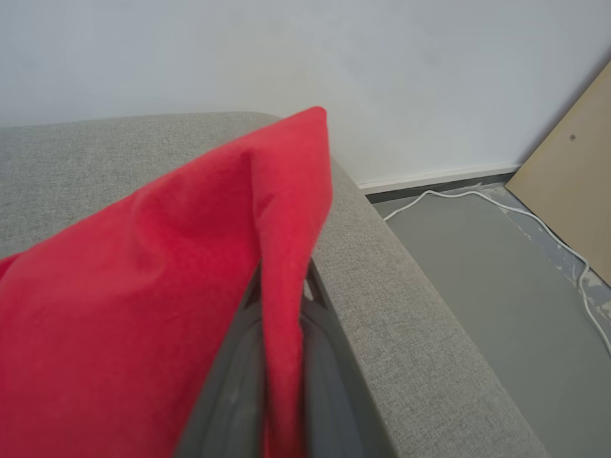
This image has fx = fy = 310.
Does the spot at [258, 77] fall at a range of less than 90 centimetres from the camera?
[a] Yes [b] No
a
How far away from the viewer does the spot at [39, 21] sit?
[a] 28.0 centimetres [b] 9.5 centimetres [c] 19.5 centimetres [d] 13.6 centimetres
a
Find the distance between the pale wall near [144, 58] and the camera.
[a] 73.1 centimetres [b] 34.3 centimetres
b
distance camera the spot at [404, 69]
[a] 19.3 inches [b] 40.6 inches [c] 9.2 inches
a
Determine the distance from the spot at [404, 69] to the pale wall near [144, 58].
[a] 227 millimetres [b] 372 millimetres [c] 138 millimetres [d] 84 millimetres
b
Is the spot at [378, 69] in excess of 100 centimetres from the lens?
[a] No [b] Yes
a
